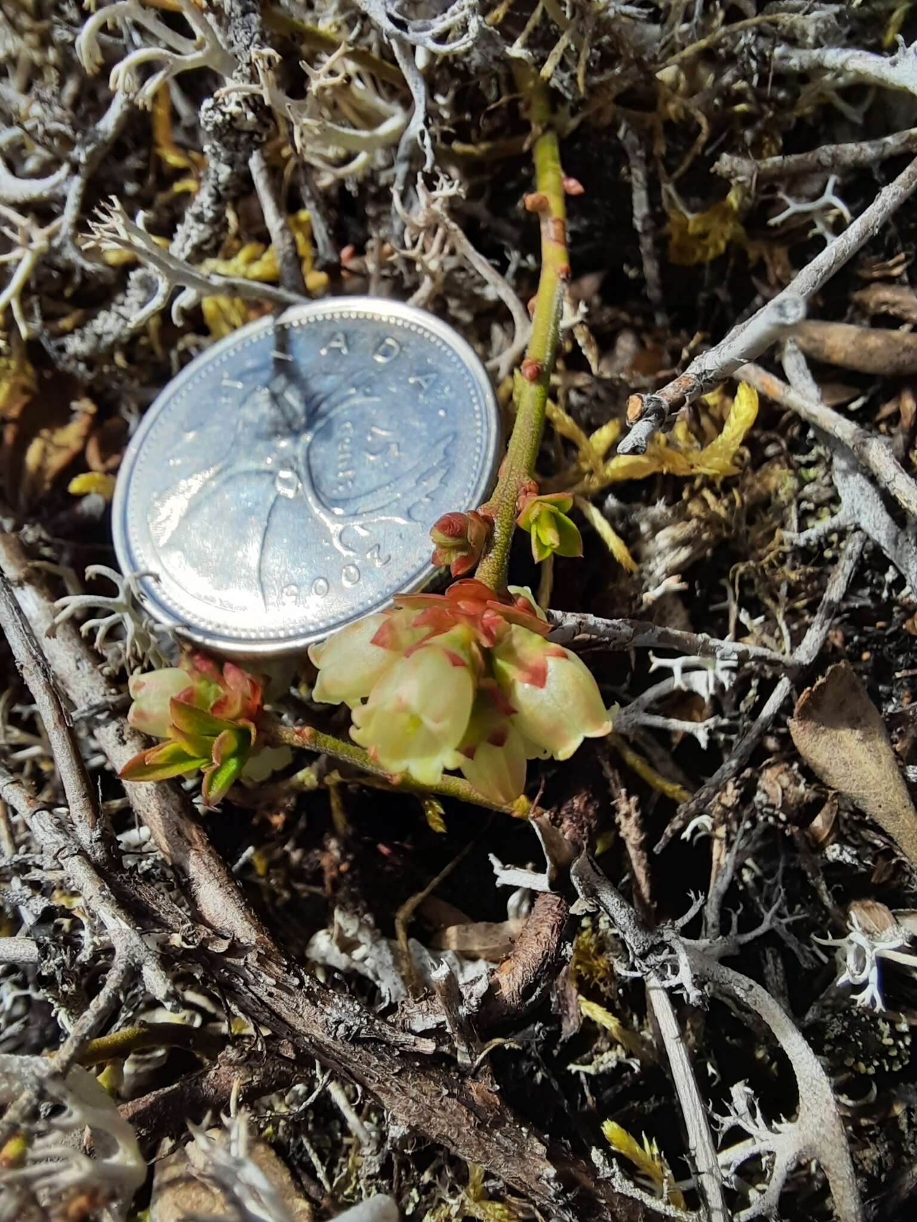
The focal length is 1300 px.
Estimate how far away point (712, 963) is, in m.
0.071
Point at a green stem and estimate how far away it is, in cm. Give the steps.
Pixel: (539, 329)
Edges: (502, 589), (536, 72)
Size in pixels = √((536 - 502)² + (589 - 72)²) = 518 px
True size ≈ 3.1 cm
Distance = focal length · true size / size in pixels = 1300 · 3.1 / 518 = 7.8 cm
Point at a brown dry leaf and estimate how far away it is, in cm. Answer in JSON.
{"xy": [479, 938], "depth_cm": 7.6}
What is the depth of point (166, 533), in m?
0.084
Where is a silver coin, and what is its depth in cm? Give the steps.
Pixel: (303, 473)
Edges: (142, 598), (468, 348)
Size in pixels = √((468 - 142)² + (598 - 348)²) = 411 px
True size ≈ 2.6 cm
Distance = focal length · true size / size in pixels = 1300 · 2.6 / 411 = 8.2 cm
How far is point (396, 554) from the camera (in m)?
0.078
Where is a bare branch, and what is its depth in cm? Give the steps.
Pixel: (778, 692)
Edges: (660, 851), (863, 536)
Size in pixels = √((863 - 660)² + (851 - 536)²) = 375 px
True size ≈ 2.2 cm
Distance = focal length · true size / size in pixels = 1300 · 2.2 / 375 = 7.6 cm
